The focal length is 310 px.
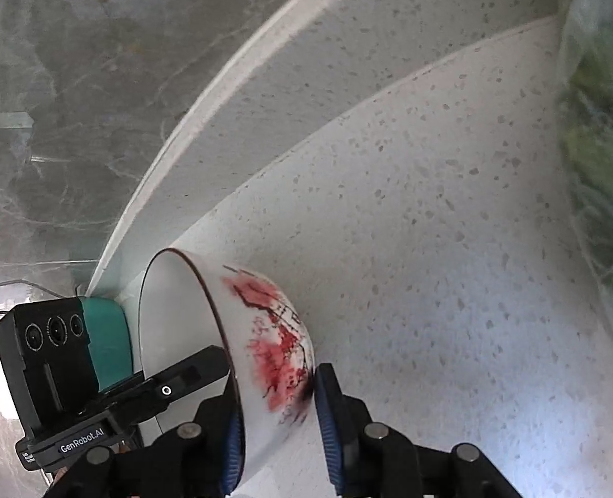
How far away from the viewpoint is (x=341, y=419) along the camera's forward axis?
0.279 feet

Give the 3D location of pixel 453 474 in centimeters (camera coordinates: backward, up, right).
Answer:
(-5.8, -5.6, 4.1)

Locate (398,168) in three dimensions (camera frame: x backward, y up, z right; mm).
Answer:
(-135, 37, 42)

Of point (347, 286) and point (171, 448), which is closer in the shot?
point (171, 448)

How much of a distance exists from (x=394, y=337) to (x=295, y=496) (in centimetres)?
14.1

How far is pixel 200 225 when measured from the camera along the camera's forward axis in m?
0.254

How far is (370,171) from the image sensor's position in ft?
0.475

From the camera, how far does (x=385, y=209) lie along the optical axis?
0.138m

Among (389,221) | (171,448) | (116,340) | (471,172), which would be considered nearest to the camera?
(171,448)

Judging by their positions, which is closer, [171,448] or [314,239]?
[171,448]

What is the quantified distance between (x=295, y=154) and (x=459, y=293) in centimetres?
12.0

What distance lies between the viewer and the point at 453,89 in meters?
0.117

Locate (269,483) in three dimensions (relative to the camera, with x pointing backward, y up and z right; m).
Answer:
(-0.181, -0.173, -0.024)

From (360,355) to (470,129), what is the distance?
0.115 m

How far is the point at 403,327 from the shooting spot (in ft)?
0.414

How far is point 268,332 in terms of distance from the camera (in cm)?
11.1

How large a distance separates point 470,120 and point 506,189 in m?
0.035

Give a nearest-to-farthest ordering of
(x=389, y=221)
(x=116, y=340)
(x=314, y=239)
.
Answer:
1. (x=389, y=221)
2. (x=314, y=239)
3. (x=116, y=340)

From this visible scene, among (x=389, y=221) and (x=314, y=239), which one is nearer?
(x=389, y=221)

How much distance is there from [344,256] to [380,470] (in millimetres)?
102

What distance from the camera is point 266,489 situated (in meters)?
0.184

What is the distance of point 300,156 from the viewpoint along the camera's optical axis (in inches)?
6.95

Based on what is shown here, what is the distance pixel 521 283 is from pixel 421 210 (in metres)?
0.052
